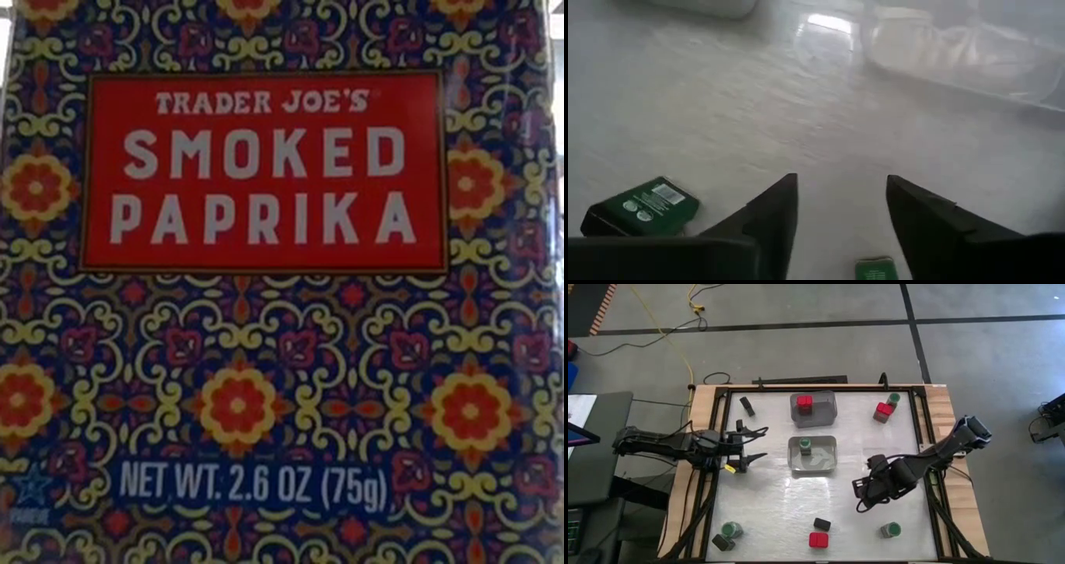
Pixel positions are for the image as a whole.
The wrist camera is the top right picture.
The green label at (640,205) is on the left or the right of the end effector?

left

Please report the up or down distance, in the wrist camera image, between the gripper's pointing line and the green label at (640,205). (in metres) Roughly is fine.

down 0.09 metres

